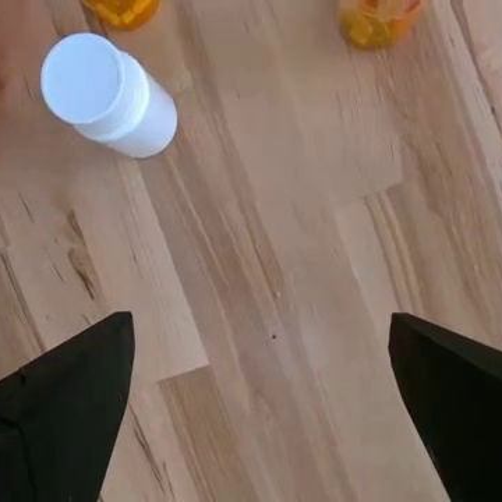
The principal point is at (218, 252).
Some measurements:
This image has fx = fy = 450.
1. so where's the bottle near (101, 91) relative to the camera? x, y, z please, in cm, axes x right, y down, z forward.
(-4.8, -6.3, 17.5)
